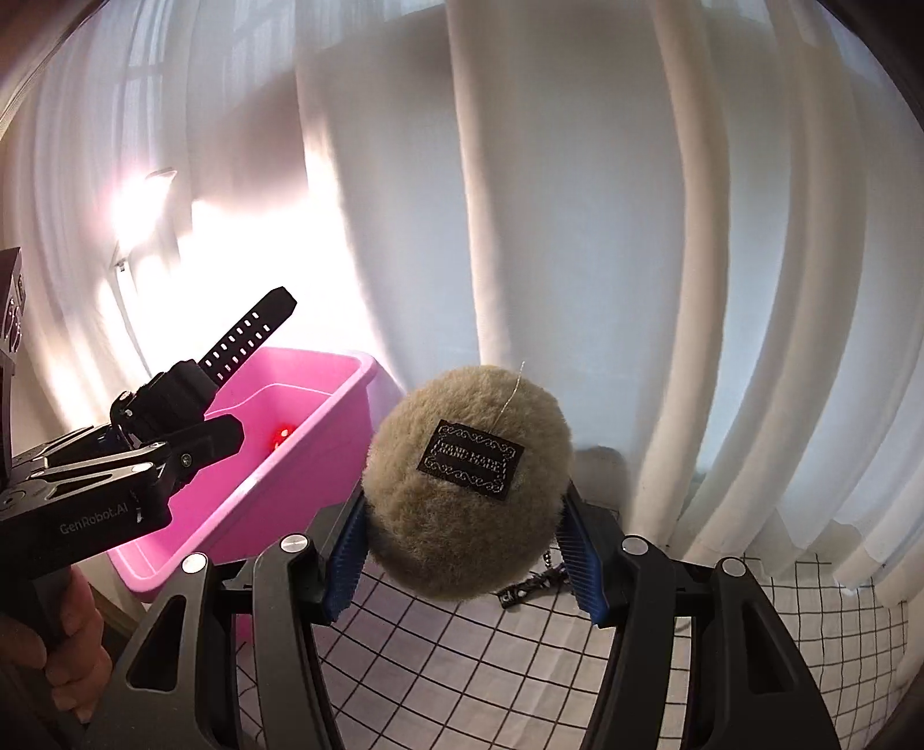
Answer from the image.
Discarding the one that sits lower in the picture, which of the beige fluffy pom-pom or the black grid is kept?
the beige fluffy pom-pom

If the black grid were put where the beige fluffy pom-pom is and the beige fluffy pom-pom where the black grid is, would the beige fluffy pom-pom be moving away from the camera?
yes

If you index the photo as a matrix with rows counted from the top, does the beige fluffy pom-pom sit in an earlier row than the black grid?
yes

